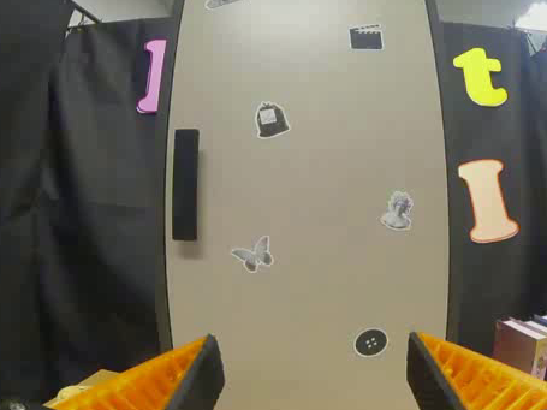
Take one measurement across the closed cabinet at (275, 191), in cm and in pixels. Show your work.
True size ≈ 32.6 cm
Edges: (166, 191), (447, 191)
Size in pixels = 447 − 166 = 281 px
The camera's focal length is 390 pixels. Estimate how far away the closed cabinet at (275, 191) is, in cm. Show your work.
Depth = focal length × true size ÷ size in pixels = 390 × 32.6 ÷ 281 = 45.2 cm
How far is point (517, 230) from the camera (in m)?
1.186
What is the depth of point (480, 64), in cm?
140.5
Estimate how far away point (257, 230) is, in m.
0.431
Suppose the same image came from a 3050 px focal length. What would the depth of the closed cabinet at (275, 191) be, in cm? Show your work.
Depth = focal length × true size ÷ size in pixels = 3050 × 32.6 ÷ 281 = 353.8 cm
